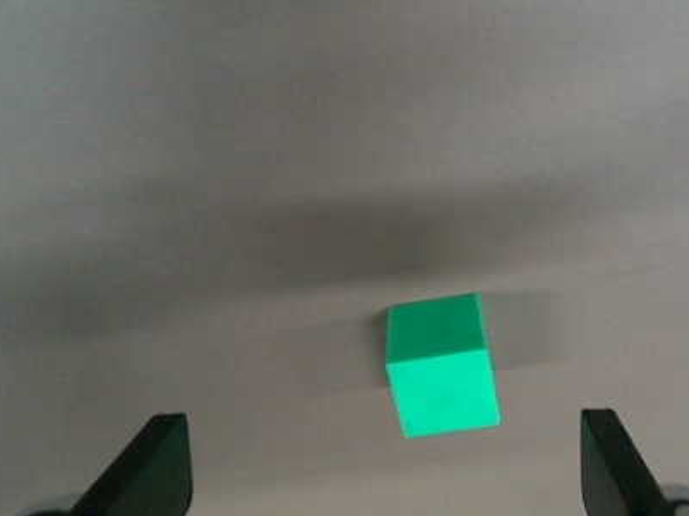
### Report the distance the small bright green cube lies ahead of the fingertips along the gripper's heading. Report lengths in centimetres. Round it. Say it as you would aloud.
Seven centimetres.

### right shift needed to reach the small bright green cube?
Yes.

